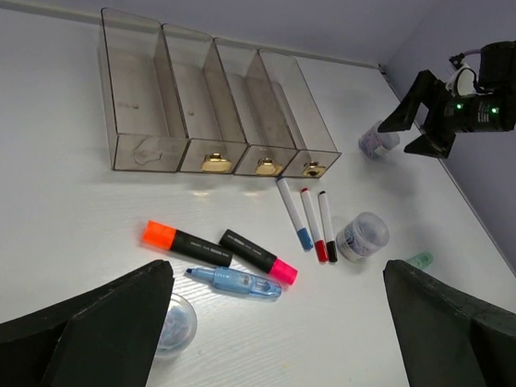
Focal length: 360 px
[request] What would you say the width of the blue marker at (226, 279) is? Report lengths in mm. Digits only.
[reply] 26
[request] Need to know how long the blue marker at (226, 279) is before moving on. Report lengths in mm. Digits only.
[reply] 116
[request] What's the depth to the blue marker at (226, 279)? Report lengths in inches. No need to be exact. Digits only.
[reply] 16
